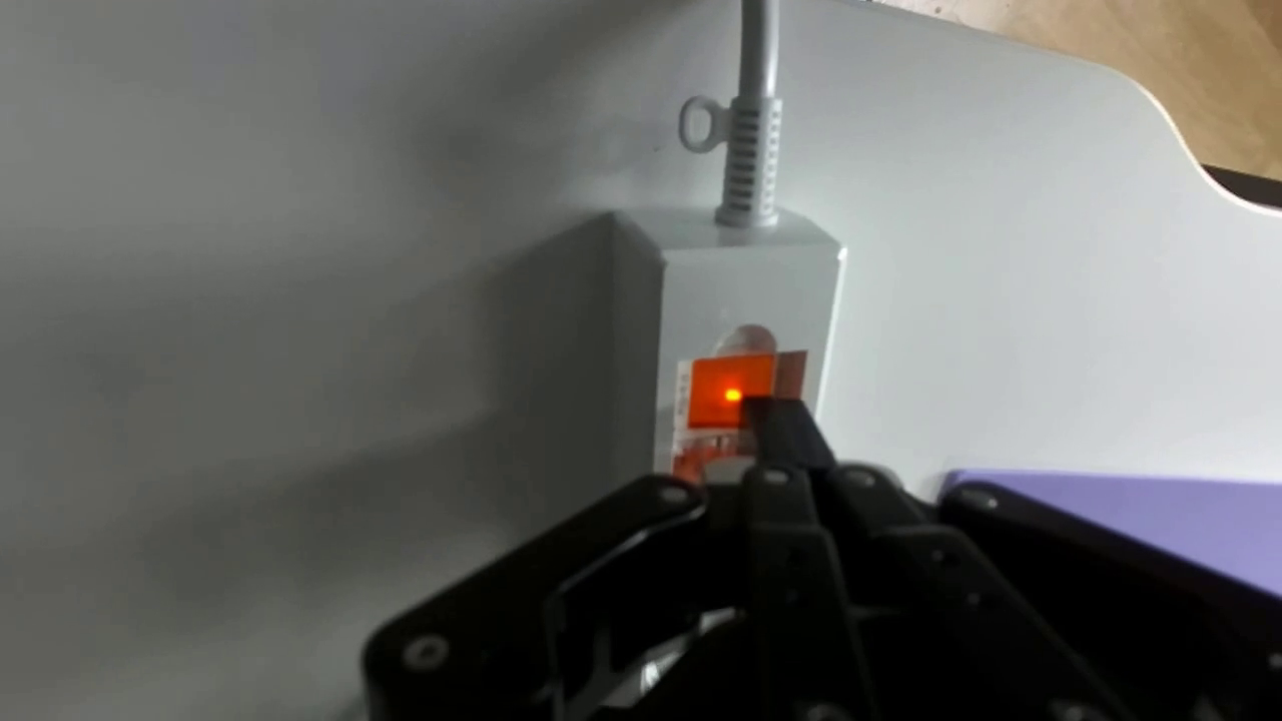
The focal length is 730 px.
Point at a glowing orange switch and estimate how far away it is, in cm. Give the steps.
Pixel: (736, 377)
Edge pixels: (690, 391), (772, 391)
Span in the image = 772 - 690 = 82 px
True span ≈ 2.2 cm
Distance from the camera = focal length · true span / span in the image = 730 · 2.2 / 82 = 19.6 cm
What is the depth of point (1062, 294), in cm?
24.9
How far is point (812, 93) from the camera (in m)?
0.196
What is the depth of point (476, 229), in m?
0.189
